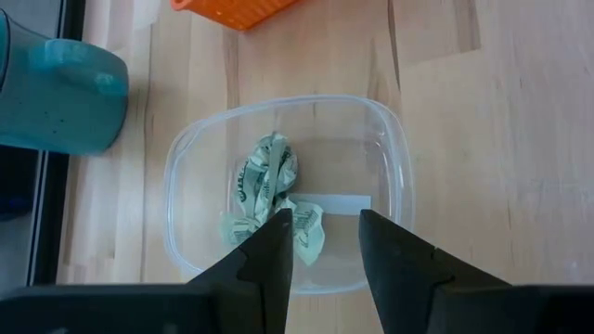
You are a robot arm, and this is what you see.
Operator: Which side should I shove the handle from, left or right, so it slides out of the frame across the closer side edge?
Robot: right
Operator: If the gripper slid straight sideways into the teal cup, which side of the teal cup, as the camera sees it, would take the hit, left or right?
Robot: right
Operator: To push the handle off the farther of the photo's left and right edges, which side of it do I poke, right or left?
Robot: left
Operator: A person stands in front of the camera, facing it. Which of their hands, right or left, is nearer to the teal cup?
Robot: right
